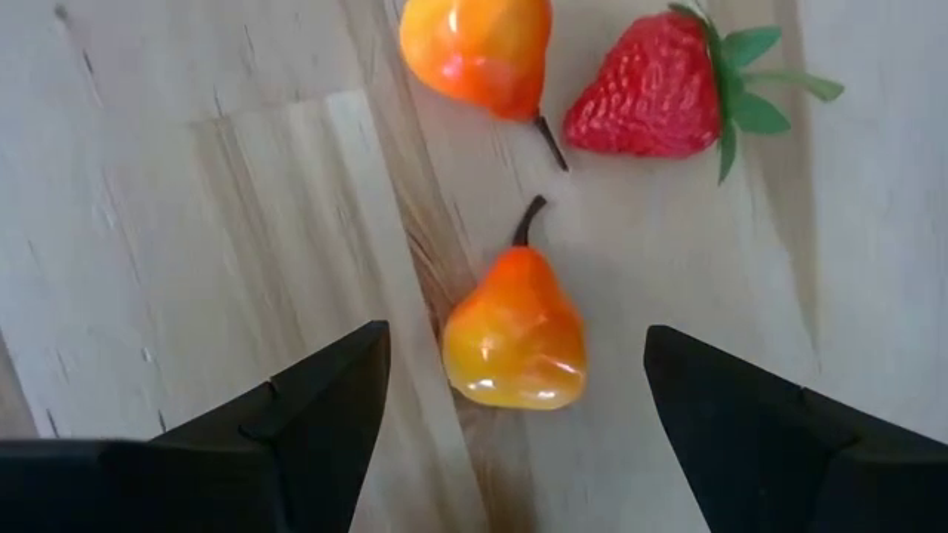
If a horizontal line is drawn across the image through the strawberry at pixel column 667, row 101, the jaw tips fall below it.
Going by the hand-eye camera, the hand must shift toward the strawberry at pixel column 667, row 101 up.
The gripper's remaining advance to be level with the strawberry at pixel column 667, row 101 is 8 millimetres.
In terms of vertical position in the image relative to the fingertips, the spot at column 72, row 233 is further up.
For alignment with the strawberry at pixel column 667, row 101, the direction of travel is right.
